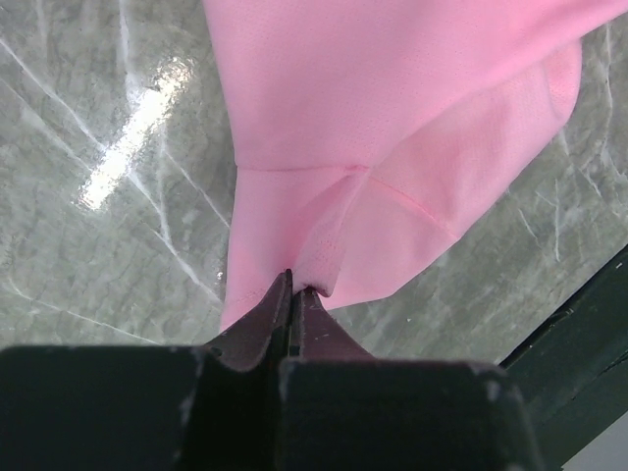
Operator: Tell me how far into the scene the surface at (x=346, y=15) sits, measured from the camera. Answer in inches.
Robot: In camera coordinates, the surface at (x=346, y=15) has a depth of 6.2 in.
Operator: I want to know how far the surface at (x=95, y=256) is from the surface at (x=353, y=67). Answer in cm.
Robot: The surface at (x=95, y=256) and the surface at (x=353, y=67) sit about 14.7 cm from each other.
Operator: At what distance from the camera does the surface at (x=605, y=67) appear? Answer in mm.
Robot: Along the camera's viewing axis, the surface at (x=605, y=67) is 188 mm out.
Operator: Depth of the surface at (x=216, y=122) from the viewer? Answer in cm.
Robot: In camera coordinates, the surface at (x=216, y=122) has a depth of 16.8 cm.
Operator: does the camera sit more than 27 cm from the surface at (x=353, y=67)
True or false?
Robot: false
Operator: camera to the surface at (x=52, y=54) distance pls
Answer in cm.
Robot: The range from the camera to the surface at (x=52, y=54) is 14.8 cm.
